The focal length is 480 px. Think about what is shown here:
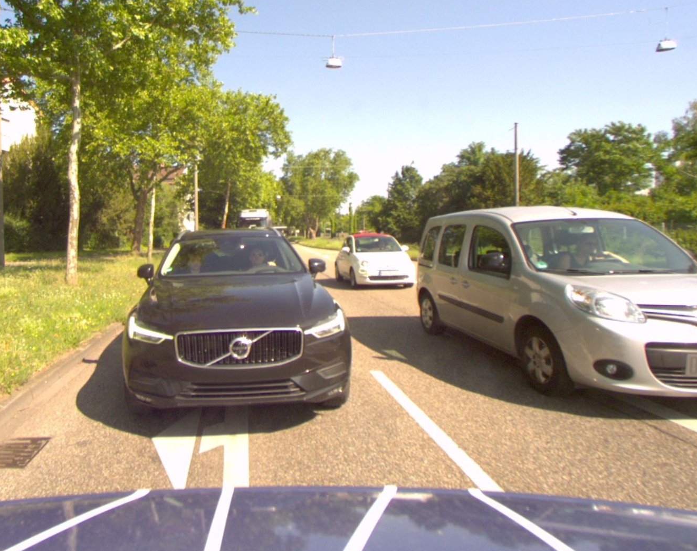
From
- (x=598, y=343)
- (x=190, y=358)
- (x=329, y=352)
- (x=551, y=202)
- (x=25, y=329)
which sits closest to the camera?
(x=190, y=358)

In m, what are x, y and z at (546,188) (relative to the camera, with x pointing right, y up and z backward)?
(17.26, 8.26, -50.23)

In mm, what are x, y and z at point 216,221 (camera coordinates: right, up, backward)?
(-15203, 6028, -52051)

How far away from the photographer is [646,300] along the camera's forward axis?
15.6 feet

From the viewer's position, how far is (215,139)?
29.5m

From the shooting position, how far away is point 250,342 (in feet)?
11.1

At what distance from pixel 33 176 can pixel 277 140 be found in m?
19.2

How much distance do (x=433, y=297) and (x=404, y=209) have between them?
76335 mm

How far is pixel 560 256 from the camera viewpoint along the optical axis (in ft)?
21.2

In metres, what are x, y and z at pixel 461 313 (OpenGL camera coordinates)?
(1.26, -0.44, -6.43)

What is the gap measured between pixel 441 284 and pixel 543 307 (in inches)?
85.8

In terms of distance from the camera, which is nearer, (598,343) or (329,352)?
(329,352)

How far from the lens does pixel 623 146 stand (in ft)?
182

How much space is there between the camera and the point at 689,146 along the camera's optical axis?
68.1 feet

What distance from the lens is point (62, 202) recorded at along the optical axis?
31.8 m

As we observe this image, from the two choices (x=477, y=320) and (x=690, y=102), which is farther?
(x=690, y=102)

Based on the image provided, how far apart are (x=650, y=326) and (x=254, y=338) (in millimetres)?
3081

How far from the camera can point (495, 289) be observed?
18.8ft

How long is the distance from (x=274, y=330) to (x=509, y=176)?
47992mm

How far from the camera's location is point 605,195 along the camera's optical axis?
2009 inches

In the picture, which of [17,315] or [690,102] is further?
[690,102]

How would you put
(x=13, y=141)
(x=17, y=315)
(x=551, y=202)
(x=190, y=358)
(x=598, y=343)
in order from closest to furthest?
(x=190, y=358), (x=598, y=343), (x=17, y=315), (x=13, y=141), (x=551, y=202)

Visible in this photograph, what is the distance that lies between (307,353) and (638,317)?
2.67 metres
